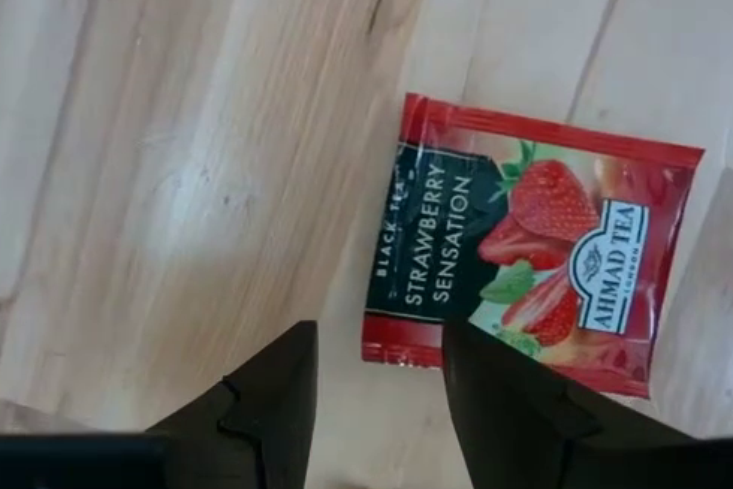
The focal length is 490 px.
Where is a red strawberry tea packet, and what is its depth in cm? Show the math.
Position in the image: (534, 210)
Edge pixels: (382, 225), (665, 280)
Apparent span = √((665 - 382)² + (280 - 225)²) = 288 px
Actual span ≈ 7.3 cm
Distance = focal length · actual span / apparent span = 490 · 7.3 / 288 = 12.4 cm
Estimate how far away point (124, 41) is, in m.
0.118
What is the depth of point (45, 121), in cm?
11.9
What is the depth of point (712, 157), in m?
0.123
